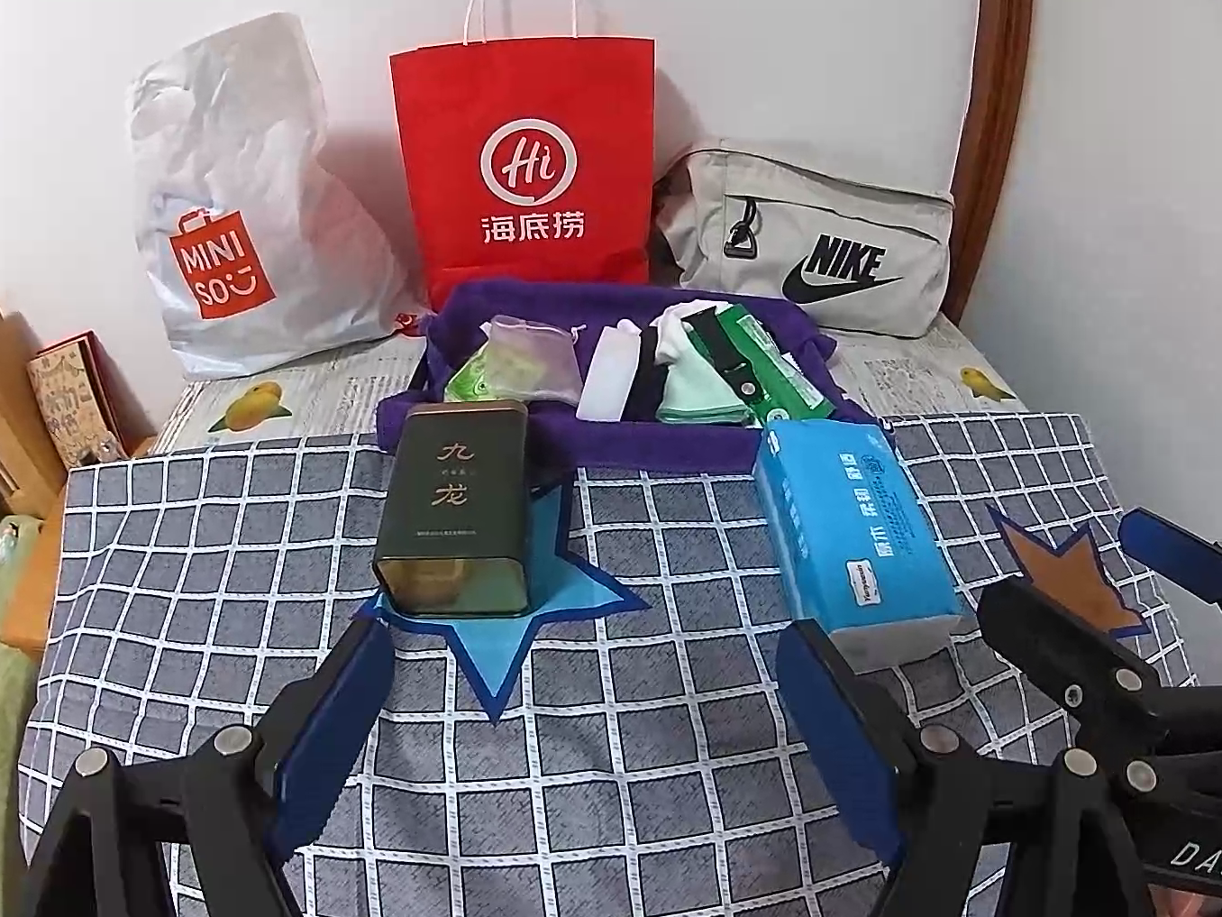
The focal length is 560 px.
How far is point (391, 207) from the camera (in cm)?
53.3
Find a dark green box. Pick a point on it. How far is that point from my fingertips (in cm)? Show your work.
Where the fingertips would meet: at (584, 621), depth ≈ 13.1 cm
Dark green box: at (457, 507), depth ≈ 28.7 cm
Ahead = object depth - fingertip depth = 28.7 - 13.1 = 15.6 cm
Right of the fingertips ≈ -6.7 cm
Down from the fingertips ≈ -1.9 cm
Distance = sqrt(ahead^2 + right^2 + down^2) = sqrt(15.6^2 + (-6.7)^2 + (-1.9)^2) = 17.1 cm
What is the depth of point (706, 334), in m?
0.43
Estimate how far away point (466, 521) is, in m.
0.28
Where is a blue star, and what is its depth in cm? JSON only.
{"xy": [567, 589], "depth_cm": 32.4}
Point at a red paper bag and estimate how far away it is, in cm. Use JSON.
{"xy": [527, 141], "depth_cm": 42.1}
